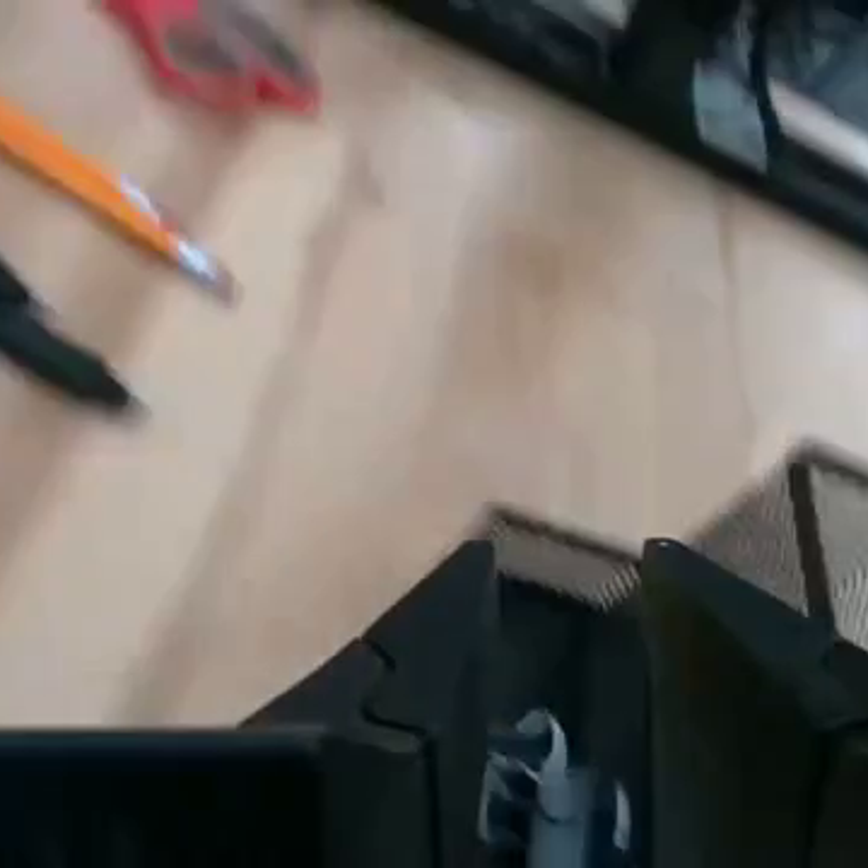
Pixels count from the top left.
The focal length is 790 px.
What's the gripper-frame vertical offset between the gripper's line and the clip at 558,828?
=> Shift 3.7 in down to line up.
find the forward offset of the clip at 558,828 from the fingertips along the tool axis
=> About 1.7 in along the axis.
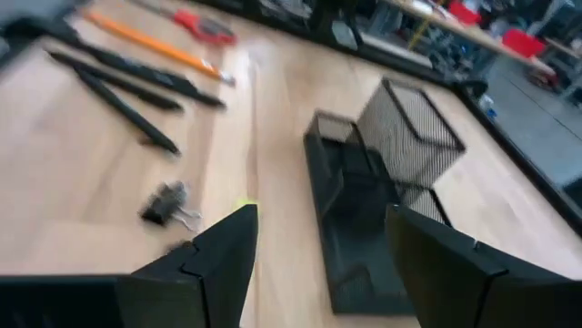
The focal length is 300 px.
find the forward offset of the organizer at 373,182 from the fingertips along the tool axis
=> About 5.8 in along the axis.
